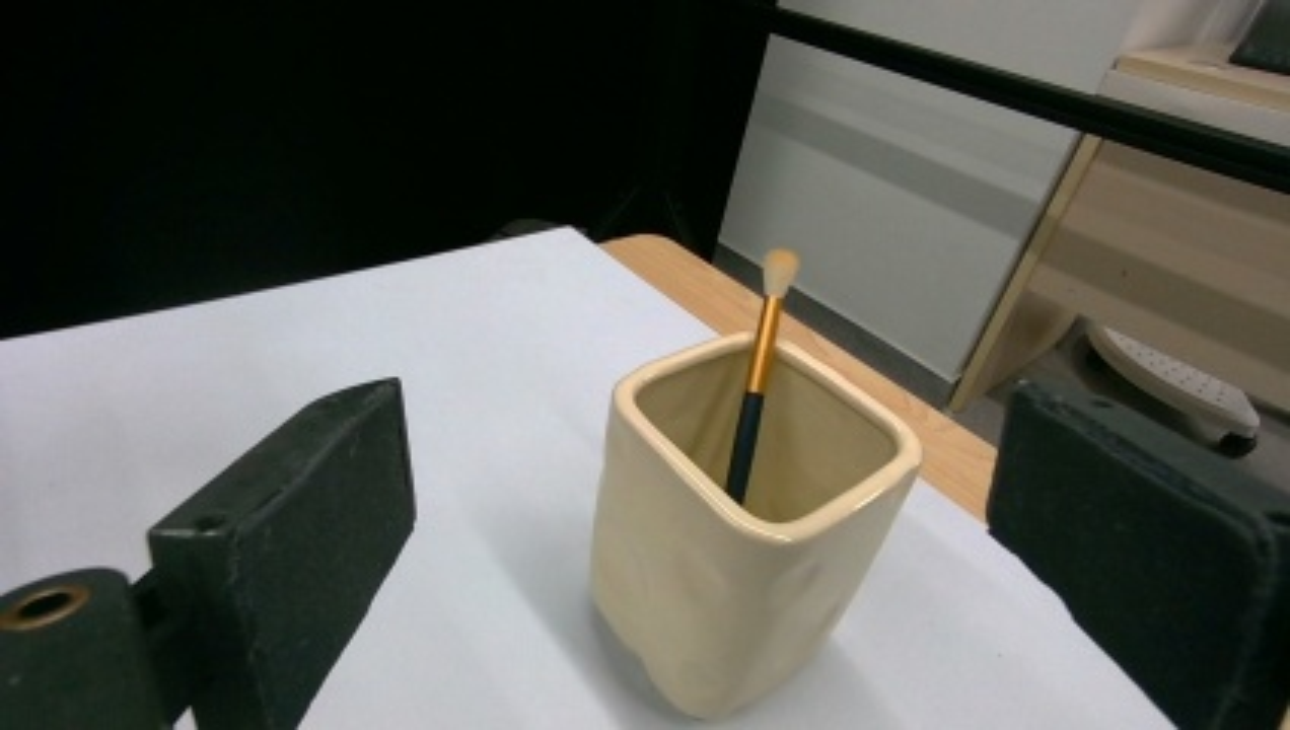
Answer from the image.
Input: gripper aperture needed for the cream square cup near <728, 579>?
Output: 9.9 cm
